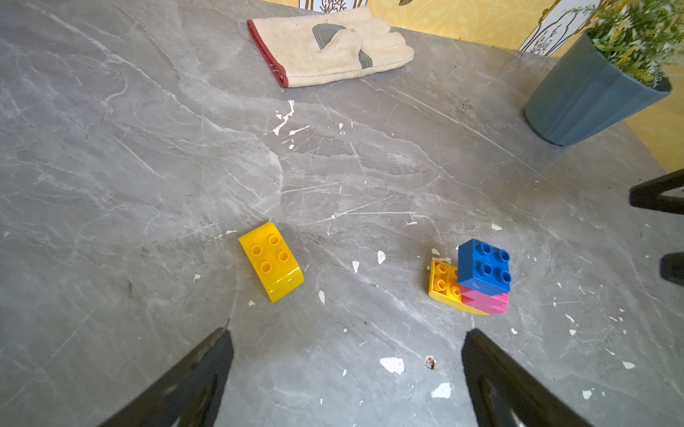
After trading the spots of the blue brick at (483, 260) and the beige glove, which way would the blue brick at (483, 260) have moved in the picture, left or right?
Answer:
left
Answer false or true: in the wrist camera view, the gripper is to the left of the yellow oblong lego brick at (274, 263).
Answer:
false
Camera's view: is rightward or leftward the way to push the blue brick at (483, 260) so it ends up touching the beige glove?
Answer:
leftward
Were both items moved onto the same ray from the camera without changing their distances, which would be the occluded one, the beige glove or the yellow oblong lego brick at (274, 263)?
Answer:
the beige glove
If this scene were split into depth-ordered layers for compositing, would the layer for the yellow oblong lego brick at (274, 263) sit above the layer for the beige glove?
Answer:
yes
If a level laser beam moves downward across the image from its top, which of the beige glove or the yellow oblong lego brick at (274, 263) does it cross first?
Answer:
the beige glove
